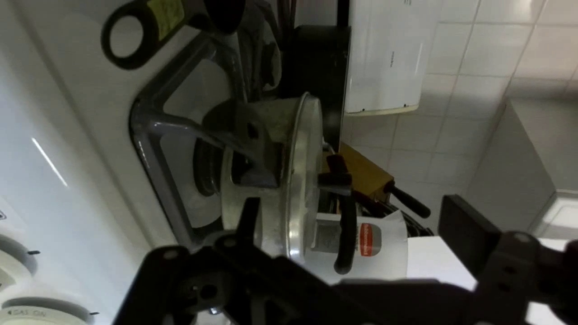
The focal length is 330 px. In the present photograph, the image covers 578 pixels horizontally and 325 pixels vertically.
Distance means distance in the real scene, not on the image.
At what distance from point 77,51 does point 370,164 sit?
2.244 ft

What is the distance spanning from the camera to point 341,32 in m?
0.44

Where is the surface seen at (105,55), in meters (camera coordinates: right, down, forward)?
(-0.089, -0.053, 0.160)

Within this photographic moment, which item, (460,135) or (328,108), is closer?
(328,108)

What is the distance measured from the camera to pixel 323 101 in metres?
0.43

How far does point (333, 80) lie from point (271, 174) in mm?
233

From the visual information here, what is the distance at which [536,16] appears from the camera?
62.7 cm

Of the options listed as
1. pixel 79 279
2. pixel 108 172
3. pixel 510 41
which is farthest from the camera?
pixel 510 41

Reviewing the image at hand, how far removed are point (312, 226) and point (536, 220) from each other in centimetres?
48.1

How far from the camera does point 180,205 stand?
247mm

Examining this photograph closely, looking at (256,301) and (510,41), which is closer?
(256,301)

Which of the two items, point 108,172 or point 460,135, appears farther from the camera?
point 460,135

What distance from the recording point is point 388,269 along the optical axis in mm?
431

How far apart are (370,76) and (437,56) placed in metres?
0.18

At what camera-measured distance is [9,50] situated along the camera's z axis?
0.392ft

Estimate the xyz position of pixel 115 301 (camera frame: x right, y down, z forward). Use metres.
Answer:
(-0.120, 0.094, 0.227)

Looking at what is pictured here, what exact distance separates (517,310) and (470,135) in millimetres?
849

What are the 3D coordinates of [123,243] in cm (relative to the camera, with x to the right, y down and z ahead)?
(-9.7, 4.6, 19.2)

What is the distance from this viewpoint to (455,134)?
0.83 meters

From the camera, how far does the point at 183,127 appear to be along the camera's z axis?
20.2 centimetres

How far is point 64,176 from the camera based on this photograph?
152 mm

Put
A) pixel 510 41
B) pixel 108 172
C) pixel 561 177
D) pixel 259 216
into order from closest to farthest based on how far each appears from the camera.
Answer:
pixel 259 216 < pixel 108 172 < pixel 561 177 < pixel 510 41

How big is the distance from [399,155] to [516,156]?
291 mm
